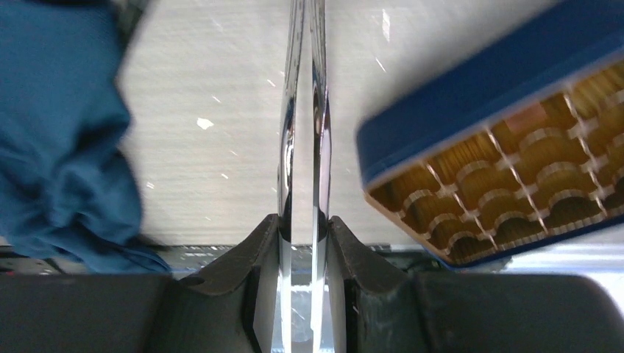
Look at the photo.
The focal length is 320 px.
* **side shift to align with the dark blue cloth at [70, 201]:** 21.1 cm to the left
